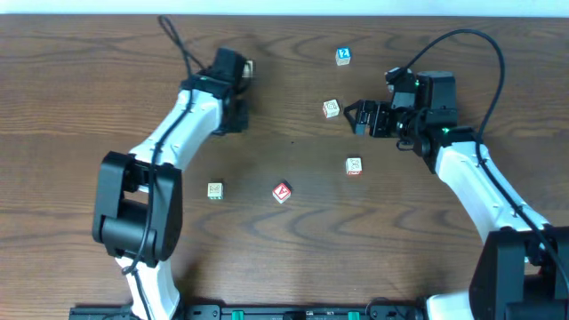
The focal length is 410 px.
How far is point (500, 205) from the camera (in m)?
0.48
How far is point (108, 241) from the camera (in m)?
0.50
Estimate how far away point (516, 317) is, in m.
0.44
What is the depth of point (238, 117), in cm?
83.0
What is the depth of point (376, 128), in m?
0.75
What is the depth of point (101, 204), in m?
0.49
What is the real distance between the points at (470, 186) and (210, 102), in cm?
38.2
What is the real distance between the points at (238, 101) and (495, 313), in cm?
58.3
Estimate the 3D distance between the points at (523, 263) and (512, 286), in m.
0.03
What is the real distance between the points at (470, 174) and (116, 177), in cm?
44.6
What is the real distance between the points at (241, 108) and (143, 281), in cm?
39.6
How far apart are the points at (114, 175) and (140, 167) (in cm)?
3.3
